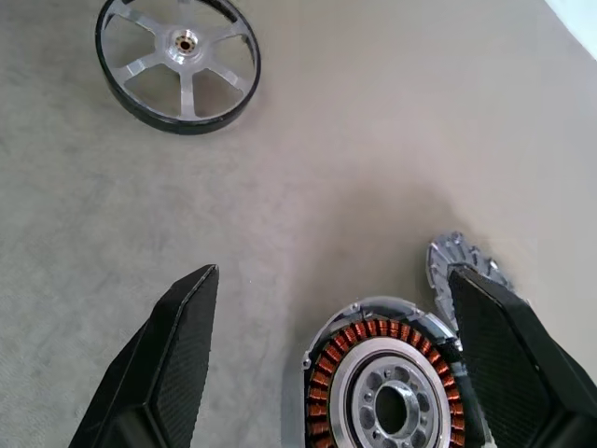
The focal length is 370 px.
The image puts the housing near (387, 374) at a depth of one hundred fifty-nine millimetres.
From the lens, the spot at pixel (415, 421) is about one hundred fifty-seven millimetres away.
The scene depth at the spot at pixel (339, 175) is two hundred twenty-two millimetres.
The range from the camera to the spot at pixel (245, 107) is two hundred seventeen millimetres.
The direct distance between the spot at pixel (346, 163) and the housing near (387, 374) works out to one hundred twenty-four millimetres.
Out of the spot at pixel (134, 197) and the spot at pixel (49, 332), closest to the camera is the spot at pixel (49, 332).
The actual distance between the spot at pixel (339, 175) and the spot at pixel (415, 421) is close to one hundred thirty-three millimetres.
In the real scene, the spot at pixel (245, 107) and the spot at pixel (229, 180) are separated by fifty-two millimetres, point to point.
